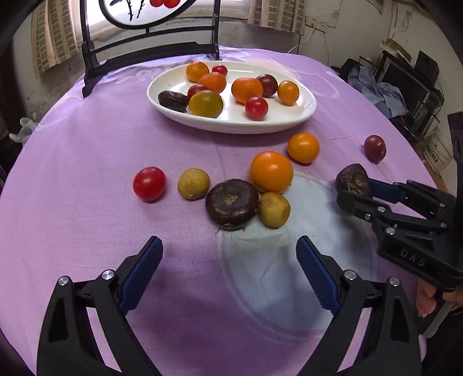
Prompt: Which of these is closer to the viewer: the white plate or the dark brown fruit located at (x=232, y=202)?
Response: dark brown fruit

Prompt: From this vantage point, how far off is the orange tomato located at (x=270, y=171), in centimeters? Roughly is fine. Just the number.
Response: 14

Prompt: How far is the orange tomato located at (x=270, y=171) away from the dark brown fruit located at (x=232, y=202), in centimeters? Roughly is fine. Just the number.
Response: 4

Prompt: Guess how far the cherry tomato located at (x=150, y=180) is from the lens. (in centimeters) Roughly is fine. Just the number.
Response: 14

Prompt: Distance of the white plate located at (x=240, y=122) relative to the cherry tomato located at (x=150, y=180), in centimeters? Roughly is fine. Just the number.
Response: 10

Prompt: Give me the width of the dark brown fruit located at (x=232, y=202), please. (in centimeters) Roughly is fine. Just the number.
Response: 4

